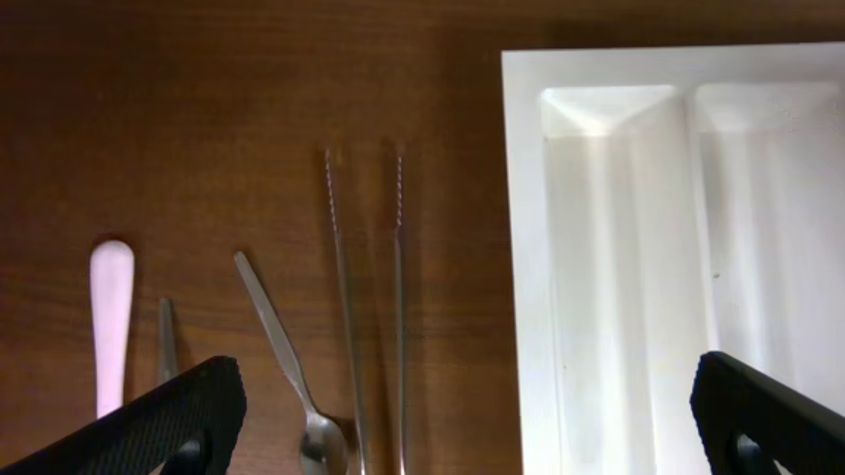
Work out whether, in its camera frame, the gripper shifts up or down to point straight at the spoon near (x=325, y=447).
down
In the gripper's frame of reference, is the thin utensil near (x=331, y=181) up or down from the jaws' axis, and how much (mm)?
34 millimetres down
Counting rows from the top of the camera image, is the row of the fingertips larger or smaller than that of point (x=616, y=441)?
smaller
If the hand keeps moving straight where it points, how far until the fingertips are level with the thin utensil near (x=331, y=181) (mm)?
184 millimetres
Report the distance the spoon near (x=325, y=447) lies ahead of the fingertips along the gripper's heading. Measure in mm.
103 millimetres
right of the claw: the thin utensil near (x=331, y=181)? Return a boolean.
false
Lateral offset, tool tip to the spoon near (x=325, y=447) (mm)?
79 millimetres to the left
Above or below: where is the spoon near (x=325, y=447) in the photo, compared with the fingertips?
below
